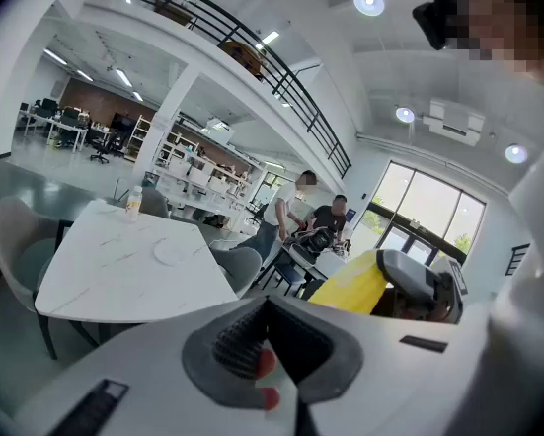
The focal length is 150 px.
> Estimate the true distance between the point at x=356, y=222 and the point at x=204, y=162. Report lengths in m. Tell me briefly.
Looks like 4.38 m.
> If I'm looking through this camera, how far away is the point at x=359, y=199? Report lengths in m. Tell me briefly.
About 4.37 m from the camera.
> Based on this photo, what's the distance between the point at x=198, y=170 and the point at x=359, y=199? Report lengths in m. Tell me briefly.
Estimated: 4.52 m.
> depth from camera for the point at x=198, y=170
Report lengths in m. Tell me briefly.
2.35 m.
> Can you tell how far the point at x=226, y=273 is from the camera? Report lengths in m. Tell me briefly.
1.07 m.
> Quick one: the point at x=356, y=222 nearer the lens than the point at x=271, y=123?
No
